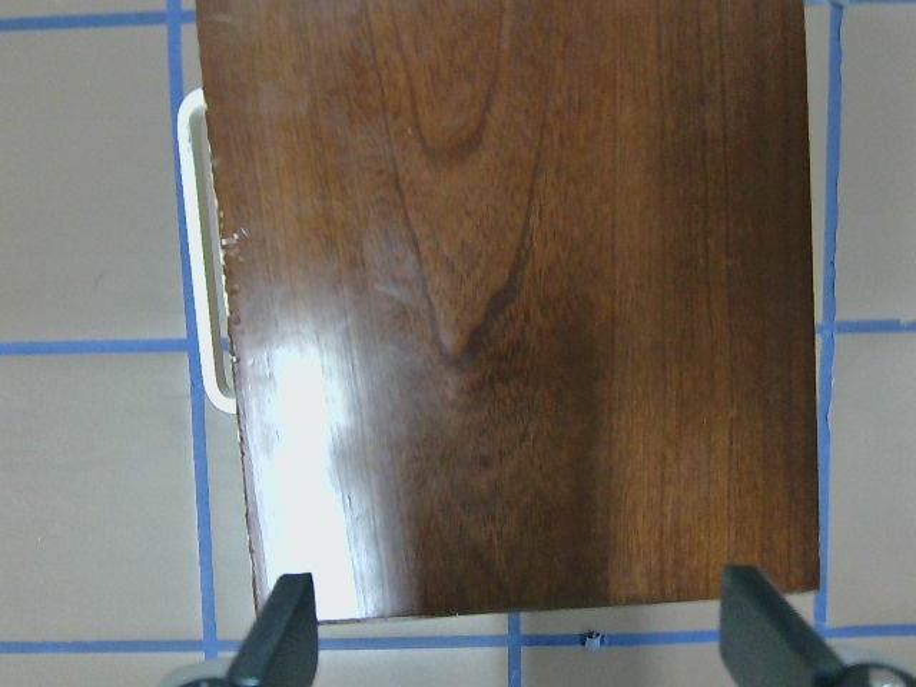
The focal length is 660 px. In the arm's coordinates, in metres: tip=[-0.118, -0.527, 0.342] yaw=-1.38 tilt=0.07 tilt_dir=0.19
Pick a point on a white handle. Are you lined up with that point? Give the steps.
White handle: pixel (203, 251)
Where the gripper would land: (492, 461)
Error right in the picture ≈ -0.147 m
Error up in the picture ≈ 0.103 m
Picture right, in the arm's axes = (cos(yaw), sin(yaw)) = (cos(-1.38), sin(-1.38)) = (0.190, -0.982)
Picture up, in the arm's axes = (-sin(yaw), cos(yaw)) = (0.982, 0.190)
Move = error right · picture right + error up · picture up = -0.147 · (0.190, -0.982) + 0.103 · (0.982, 0.190) = (0.073, 0.164) m
Target = tip + move = (-0.118, -0.527) + (0.073, 0.164) = (-0.045, -0.363) m
Distance to move = √(0.073² + 0.164²) = 0.180 m
Lined up (within 0.02 m)? 0.180 ≥ 0.02, so no
